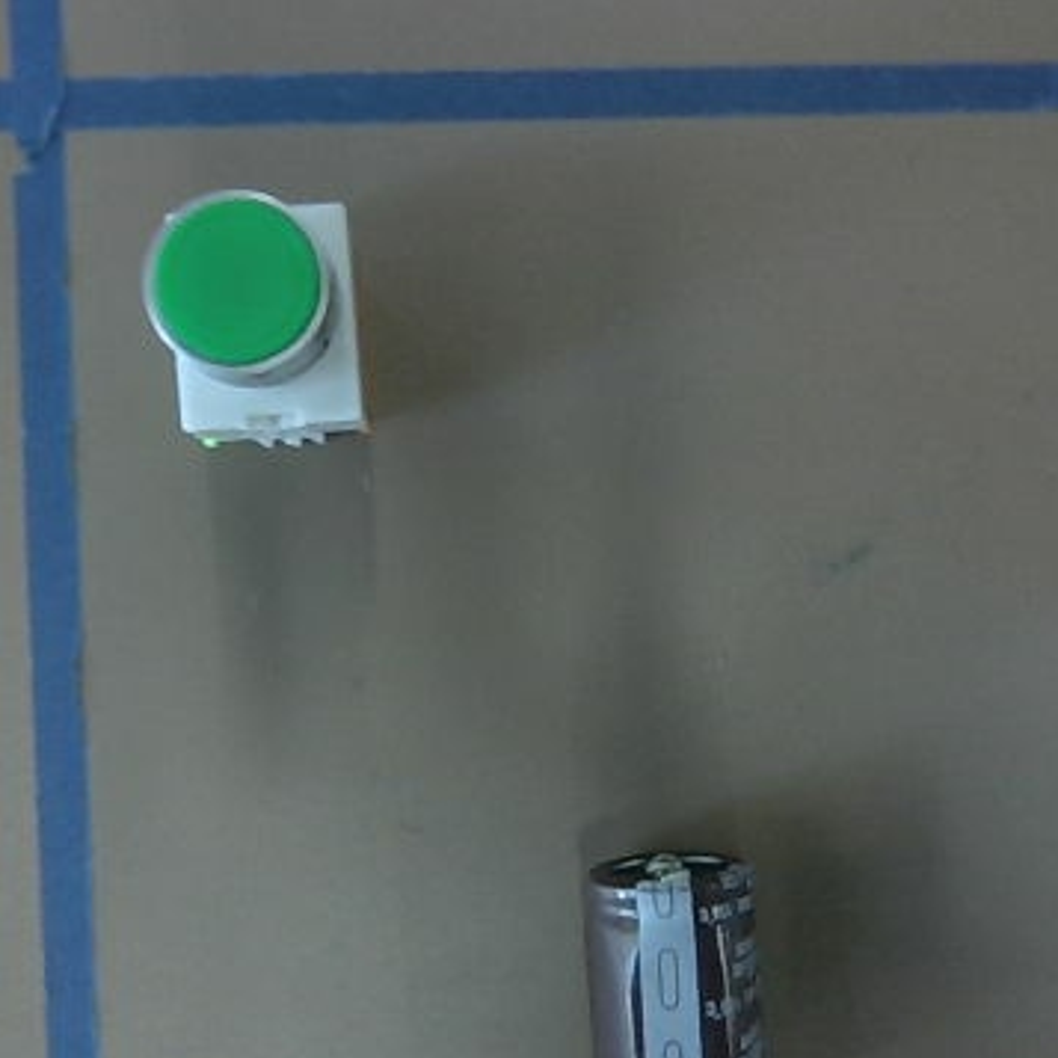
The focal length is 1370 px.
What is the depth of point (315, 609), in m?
0.27
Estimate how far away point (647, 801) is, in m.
0.27
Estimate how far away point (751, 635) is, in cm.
27.2
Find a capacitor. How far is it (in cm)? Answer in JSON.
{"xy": [680, 1053], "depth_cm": 24.8}
